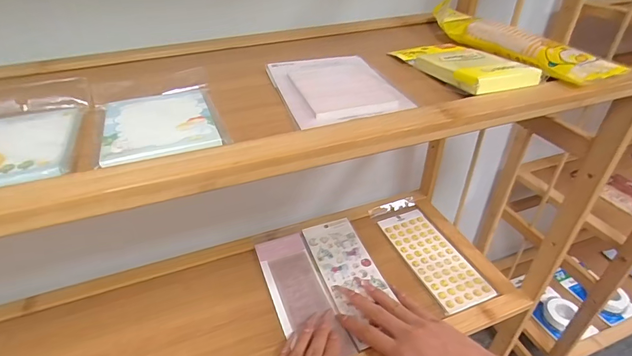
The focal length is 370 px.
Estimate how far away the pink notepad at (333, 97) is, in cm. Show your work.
Edge pixels: (267, 65), (416, 105)
True size ≈ 11.3 cm
Apparent size = √((416 − 267)² + (105 − 65)²) = 154 px
Distance = focal length × true size ÷ apparent size = 370 × 11.3 ÷ 154 = 27.1 cm
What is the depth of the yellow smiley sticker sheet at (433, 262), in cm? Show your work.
Edge pixels: (391, 202), (473, 305)
True size ≈ 18.0 cm
Apparent size = √((473 − 391)² + (305 − 202)²) = 132 px
Distance = focal length × true size ÷ apparent size = 370 × 18.0 ÷ 132 = 50.5 cm
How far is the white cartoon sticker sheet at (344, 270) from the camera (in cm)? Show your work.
Edge pixels: (317, 225), (360, 316)
True size ≈ 12.8 cm
Apparent size = √((360 − 317)² + (316 − 225)²) = 101 px
Distance = focal length × true size ÷ apparent size = 370 × 12.8 ÷ 101 = 46.9 cm
